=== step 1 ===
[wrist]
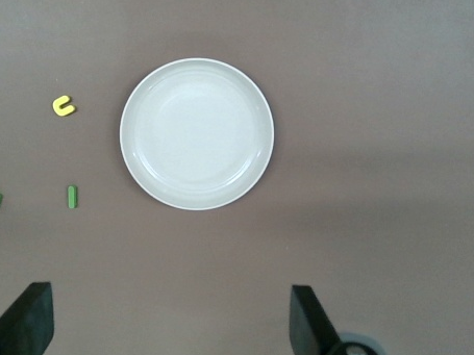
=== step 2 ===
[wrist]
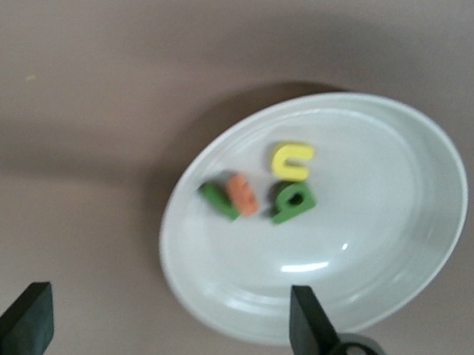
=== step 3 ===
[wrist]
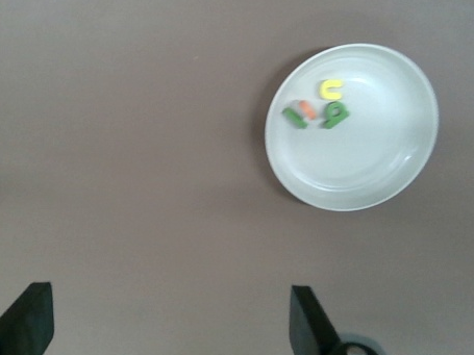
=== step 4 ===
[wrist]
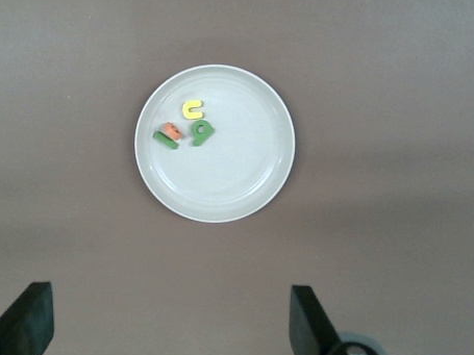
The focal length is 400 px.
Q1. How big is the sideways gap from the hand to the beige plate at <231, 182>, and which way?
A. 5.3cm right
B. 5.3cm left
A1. A.

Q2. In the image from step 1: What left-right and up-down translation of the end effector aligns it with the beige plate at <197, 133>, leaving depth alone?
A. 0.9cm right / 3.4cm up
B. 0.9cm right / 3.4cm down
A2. A.

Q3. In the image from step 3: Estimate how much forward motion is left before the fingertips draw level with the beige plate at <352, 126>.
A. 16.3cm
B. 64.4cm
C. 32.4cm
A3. C.

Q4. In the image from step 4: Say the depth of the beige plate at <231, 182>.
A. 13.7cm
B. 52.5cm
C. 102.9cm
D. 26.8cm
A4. B.

